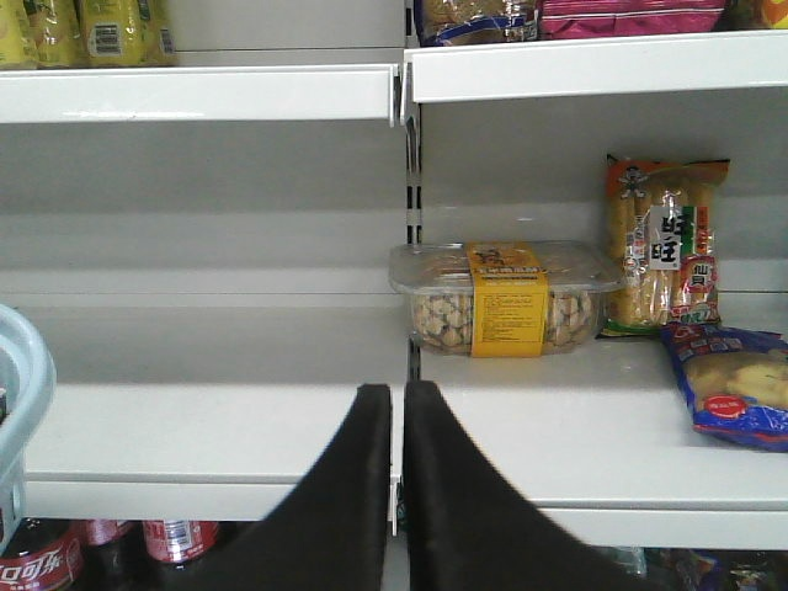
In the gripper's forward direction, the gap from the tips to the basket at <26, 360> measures 17.2 cm.
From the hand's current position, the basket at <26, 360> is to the left.
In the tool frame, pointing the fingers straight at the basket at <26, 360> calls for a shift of 18.0 cm left and 7.7 cm down.
